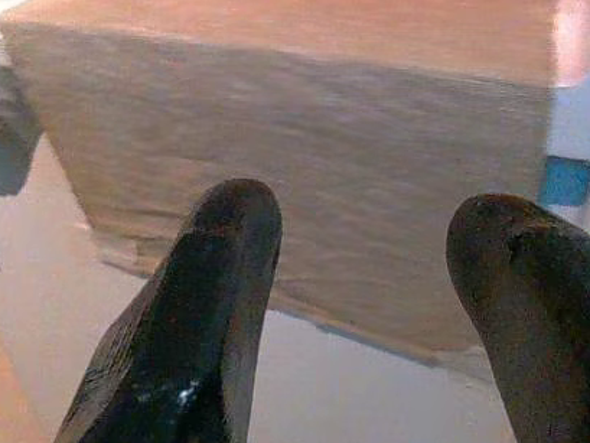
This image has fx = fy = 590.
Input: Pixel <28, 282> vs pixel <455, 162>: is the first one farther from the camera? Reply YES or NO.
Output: YES
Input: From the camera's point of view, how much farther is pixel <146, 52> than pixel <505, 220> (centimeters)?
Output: Depth difference is 24.5 cm.
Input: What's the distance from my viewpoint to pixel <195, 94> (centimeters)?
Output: 33.3 cm from the camera.
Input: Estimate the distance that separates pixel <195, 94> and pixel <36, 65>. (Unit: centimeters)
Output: Straight line: 12.0 cm.
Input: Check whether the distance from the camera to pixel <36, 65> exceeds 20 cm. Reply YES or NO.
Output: YES
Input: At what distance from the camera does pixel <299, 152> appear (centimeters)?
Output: Pixel <299, 152> sits about 32.7 cm away.
